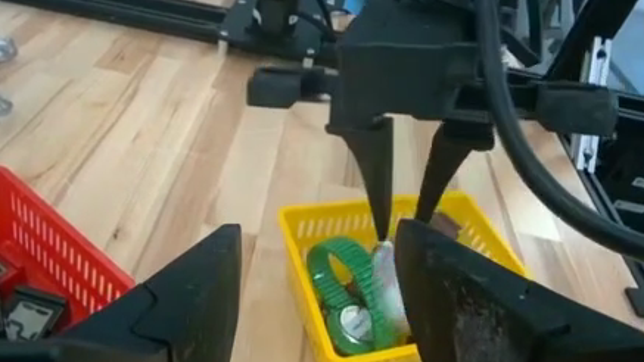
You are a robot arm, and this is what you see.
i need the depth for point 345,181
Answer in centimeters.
The depth is 44.4 centimeters.
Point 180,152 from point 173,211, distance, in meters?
About 0.075 meters apart.
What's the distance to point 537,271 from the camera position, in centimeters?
41.0 centimeters from the camera.
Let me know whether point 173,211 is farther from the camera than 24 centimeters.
yep
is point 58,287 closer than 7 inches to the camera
nope
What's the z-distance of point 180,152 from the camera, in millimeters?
It's 427 millimeters away.
